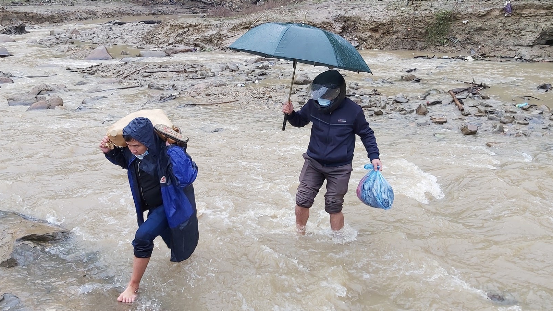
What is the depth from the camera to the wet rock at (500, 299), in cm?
310.5
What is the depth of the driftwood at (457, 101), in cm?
784.8
